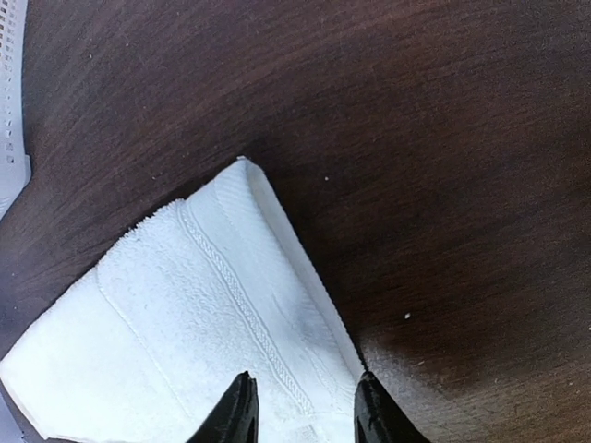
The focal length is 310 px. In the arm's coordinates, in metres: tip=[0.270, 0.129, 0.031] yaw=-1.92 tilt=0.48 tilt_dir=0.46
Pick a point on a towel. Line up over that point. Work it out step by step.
Towel: at (210, 294)
Going straight down, the gripper lands at: (319, 365)
Error right in the image: about -0.043 m
Error up in the image: about 0.024 m
Image right, in the arm's axes = (cos(yaw), sin(yaw)) = (cos(-1.92), sin(-1.92)) = (-0.342, -0.940)
Image up, in the arm's axes = (-sin(yaw), cos(yaw)) = (0.940, -0.342)
Move = error right * image right + error up * image up = -0.043 * (-0.342, -0.940) + 0.024 * (0.940, -0.342) = (0.037, 0.032) m
Target = tip + move = (0.270, 0.129) + (0.037, 0.032) = (0.307, 0.161) m
Distance to move = sqrt(0.037^2 + 0.032^2) = 0.049 m
Already lined up (within 0.02 m)? 0.049 >= 0.02, so no
